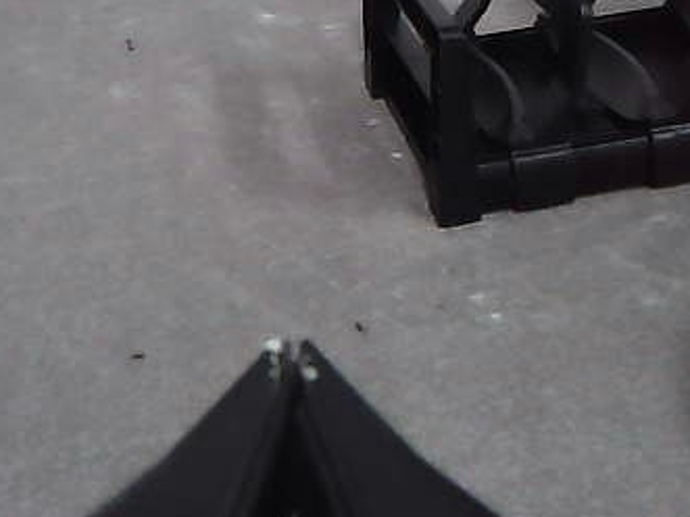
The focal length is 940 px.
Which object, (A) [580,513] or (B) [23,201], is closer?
(A) [580,513]

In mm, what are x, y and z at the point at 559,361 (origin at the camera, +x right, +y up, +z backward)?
(66, -31, -299)

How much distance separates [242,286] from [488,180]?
3.95 inches

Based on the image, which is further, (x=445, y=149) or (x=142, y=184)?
(x=142, y=184)

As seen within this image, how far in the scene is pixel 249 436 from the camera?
0.101m

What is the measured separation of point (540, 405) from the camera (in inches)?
11.24

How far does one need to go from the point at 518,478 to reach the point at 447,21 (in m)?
0.147

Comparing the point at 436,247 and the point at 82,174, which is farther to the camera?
the point at 82,174

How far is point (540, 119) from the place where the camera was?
14.20 inches

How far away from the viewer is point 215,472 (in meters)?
0.093

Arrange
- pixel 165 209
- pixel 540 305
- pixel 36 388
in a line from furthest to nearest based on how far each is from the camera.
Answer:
pixel 165 209, pixel 540 305, pixel 36 388

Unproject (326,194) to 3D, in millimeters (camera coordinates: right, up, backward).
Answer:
(-7, 25, -377)

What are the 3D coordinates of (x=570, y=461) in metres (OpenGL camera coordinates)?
(0.061, -0.055, -0.269)

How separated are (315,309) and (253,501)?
0.230 metres

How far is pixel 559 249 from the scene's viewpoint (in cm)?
34.2

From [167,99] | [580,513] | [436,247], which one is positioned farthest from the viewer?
[167,99]

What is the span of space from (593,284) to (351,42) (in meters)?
0.216

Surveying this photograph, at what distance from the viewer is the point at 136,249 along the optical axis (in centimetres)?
35.3

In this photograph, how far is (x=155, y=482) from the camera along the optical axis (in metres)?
0.091

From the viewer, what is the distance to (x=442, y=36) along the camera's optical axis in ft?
1.017

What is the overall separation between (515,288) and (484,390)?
1.93 inches

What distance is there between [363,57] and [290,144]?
0.290 ft

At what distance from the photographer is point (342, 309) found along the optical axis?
322 millimetres
